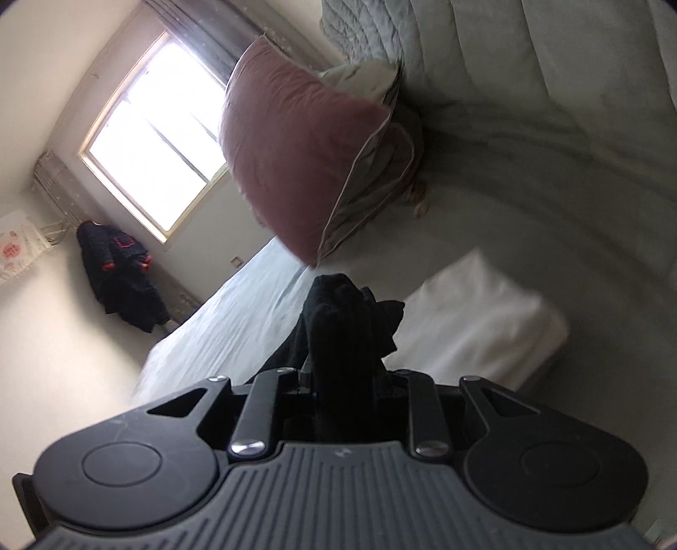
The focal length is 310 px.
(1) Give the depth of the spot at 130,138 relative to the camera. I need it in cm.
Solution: 208.0 cm
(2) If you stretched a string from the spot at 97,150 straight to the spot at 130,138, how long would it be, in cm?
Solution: 39.7 cm
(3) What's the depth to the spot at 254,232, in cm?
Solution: 250.1 cm
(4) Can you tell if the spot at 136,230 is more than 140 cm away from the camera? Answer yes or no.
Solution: yes
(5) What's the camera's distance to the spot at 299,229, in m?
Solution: 0.672 m
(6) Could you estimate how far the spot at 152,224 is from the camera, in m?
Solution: 2.458 m
